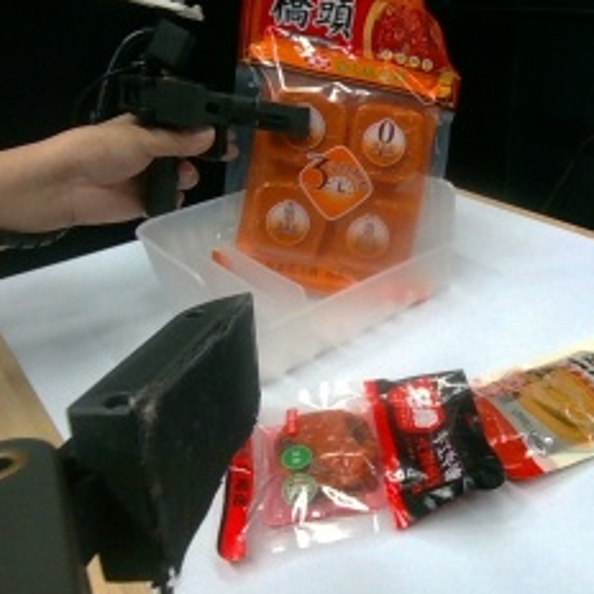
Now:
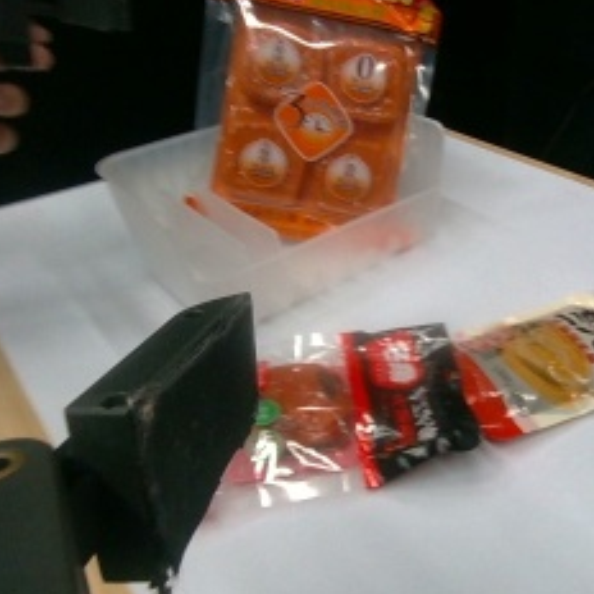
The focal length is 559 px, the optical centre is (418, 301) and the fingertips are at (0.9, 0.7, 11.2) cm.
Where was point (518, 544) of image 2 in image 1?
[544, 579]
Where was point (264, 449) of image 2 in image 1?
[299, 493]
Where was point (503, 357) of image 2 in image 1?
[520, 400]
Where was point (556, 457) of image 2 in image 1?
[576, 495]
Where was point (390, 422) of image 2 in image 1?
[416, 465]
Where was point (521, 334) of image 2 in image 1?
[536, 378]
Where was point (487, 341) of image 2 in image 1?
[504, 386]
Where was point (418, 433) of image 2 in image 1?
[444, 474]
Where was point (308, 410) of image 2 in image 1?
[338, 455]
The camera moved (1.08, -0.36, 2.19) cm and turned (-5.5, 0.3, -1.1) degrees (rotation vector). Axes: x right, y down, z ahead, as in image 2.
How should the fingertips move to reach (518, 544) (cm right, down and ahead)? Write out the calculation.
Same point in image 1: (544, 579)
Lens distortion: small
With the camera's turn undone = (544, 579) rotated by (5.5, -0.3, 1.1) degrees = (531, 517)
Parallax in y = 517 - 544 = -27 px
Pixels from centre = 517 - 301 = 216 px
Depth = (focal length * move down - pixels from centre * move ahead) / parallax = (559 * (-0.36) - 216 * 2.19) / (-27) = (-201.24 - 473.04) / (-27) = -674.28 / (-27) = 25.0 cm
Right of the camera = (x - centre x) * depth / focal length = (518 - 418) * 25.0 / 559 = 4.5 cm
Down from the camera = (y - centre y) * depth / focal length = (544 - 301) * 25.0 / 559 = 10.9 cm
Offset = (right, down, depth) - fingertips = (4.5, 10.9, 25.0) - (0.9, 0.7, 11.2) = (3.6, 10.2, 13.8) cm
Between the fingers? no
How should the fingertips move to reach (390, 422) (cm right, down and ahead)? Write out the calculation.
Same point in image 1: (416, 465)
Lens distortion: small
With the camera's turn undone = (416, 465) rotated by (5.5, -0.3, 1.1) degrees = (411, 408)
Parallax in x = 411 - 390 = 21 px
Pixels from centre = 411 - 418 = -7 px
Depth = (focal length * move right - pixels from centre * move ahead) / parallax = (559 * 1.08 - (-7) * 2.19) / 21 = (603.72 - (-15.33)) / 21 = 619.05 / 21 = 29.5 cm
Right of the camera = (x - centre x) * depth / focal length = (390 - 418) * 29.5 / 559 = -1.5 cm
Down from the camera = (y - centre y) * depth / focal length = (422 - 301) * 29.5 / 559 = 6.4 cm
Offset = (right, down, depth) - fingertips = (-1.5, 6.4, 29.5) - (0.9, 0.7, 11.2) = (-2.4, 5.7, 18.3) cm
Between the fingers? no
